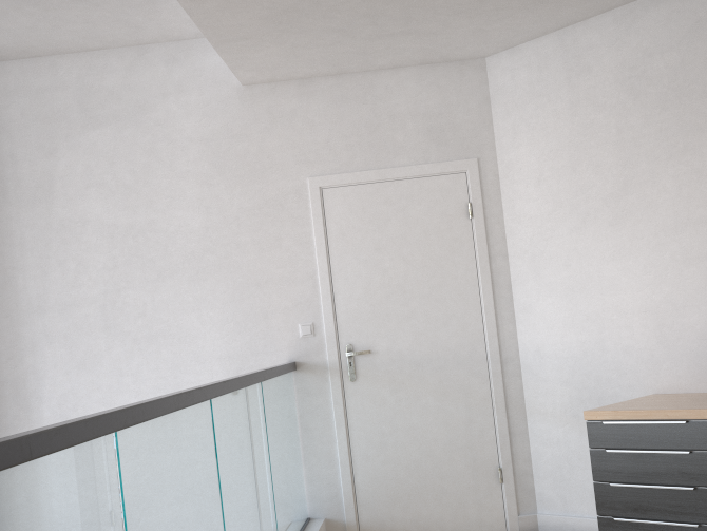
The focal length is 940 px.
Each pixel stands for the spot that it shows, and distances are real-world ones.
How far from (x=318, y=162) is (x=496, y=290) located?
1.25 metres

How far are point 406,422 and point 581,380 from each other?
1019mm

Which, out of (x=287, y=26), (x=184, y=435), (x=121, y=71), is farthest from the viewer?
(x=121, y=71)

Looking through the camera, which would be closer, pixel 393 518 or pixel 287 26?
pixel 287 26

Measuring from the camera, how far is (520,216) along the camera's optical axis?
17.1ft

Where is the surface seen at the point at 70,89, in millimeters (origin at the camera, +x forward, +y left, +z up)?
(5536, 1619, 1007)

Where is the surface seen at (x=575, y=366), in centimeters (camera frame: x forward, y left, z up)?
(495, -119, -54)

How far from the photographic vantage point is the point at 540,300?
5.11 m

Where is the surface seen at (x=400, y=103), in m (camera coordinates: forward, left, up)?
(5.38, -0.27, 0.92)

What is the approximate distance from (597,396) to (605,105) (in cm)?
151

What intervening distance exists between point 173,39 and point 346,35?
1246 millimetres

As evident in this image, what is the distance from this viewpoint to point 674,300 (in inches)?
177

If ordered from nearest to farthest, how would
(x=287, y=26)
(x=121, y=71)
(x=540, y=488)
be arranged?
(x=287, y=26), (x=540, y=488), (x=121, y=71)

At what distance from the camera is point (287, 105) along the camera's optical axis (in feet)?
17.8

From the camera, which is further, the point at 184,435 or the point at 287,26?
the point at 287,26

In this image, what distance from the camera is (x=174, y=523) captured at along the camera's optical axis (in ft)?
8.89

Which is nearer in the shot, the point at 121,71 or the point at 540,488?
the point at 540,488

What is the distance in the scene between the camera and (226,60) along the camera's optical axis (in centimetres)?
496

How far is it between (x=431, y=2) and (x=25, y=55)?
2.49 metres

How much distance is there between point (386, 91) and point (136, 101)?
4.71 ft

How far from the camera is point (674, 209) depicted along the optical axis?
448 centimetres

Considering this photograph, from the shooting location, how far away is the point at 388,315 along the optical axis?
17.4ft

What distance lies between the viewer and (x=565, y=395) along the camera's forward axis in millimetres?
5005
